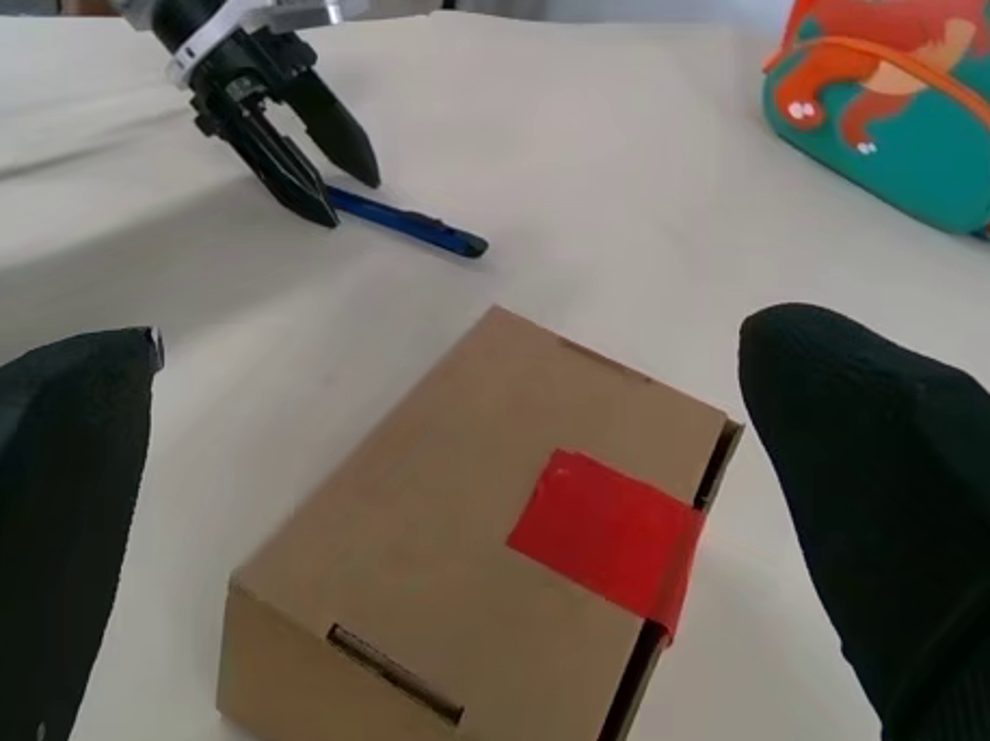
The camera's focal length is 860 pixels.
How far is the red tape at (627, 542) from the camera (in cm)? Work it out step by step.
Actual size ~ 4.7 cm
Endpoints: (533, 495), (689, 574)
Apparent size = sqrt((689 - 533)**2 + (574 - 495)**2) = 175 px
Depth = focal length * actual size / apparent size = 860 * 4.7 / 175 = 23.1 cm
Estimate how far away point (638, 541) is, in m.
0.237
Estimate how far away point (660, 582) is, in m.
0.225
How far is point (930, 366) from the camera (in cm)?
7.7
